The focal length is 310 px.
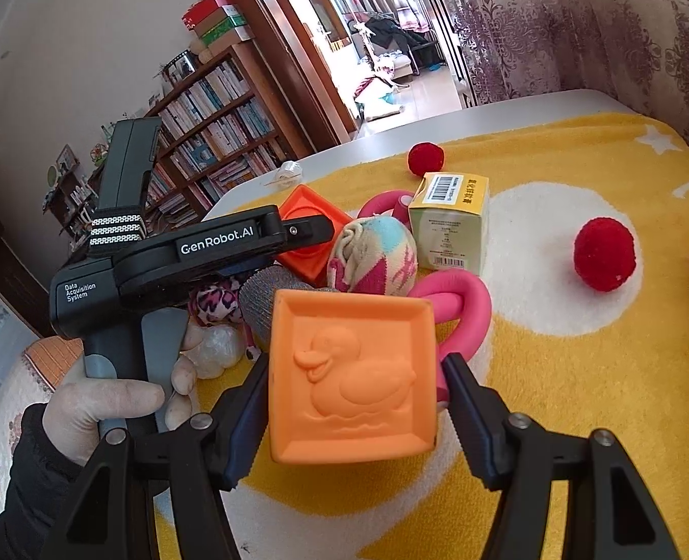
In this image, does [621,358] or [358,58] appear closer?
[621,358]

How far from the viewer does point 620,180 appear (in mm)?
178

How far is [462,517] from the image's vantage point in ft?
0.322

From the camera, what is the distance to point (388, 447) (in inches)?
3.57

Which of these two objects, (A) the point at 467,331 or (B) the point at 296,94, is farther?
(B) the point at 296,94

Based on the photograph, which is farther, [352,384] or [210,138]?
[210,138]

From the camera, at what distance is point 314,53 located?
207.5 centimetres

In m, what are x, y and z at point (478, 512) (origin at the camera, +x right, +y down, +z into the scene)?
(0.055, 0.099, 0.097)

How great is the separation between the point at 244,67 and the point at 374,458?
5.234 ft

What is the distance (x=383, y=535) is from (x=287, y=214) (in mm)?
199

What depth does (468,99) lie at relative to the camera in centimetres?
117.6

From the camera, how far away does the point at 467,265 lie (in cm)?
18.9

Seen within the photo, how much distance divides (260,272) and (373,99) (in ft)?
10.367

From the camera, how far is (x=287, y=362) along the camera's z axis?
9.6 centimetres

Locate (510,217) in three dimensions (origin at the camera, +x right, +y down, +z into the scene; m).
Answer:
(0.127, -0.048, 0.214)

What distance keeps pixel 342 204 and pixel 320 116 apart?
1434mm

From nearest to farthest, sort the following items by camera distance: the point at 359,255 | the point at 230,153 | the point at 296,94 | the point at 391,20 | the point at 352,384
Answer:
the point at 352,384 < the point at 359,255 < the point at 296,94 < the point at 230,153 < the point at 391,20

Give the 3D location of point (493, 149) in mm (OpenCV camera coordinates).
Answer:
(160, -142, 289)

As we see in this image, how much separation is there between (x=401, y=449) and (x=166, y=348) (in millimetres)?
131

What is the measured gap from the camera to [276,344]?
0.314 feet

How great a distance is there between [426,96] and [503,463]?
137.35 inches

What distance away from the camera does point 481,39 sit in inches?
20.97

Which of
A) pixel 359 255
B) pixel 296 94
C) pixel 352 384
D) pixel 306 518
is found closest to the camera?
pixel 352 384
